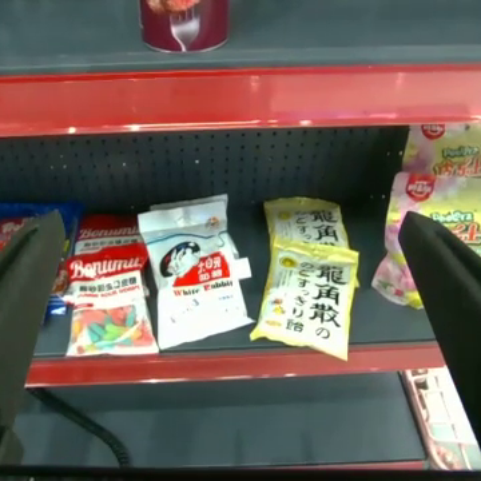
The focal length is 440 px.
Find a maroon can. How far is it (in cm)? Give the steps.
Position in the image: (185, 24)
Endpoints: (142, 26), (227, 26)
Size in pixels = 227 − 142 = 85 px
Actual size ≈ 6.1 cm
Depth = focal length × actual size ÷ size in pixels = 440 × 6.1 ÷ 85 = 31.6 cm
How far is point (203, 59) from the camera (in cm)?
30.7
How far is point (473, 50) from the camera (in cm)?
31.0
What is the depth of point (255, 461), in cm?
88.1
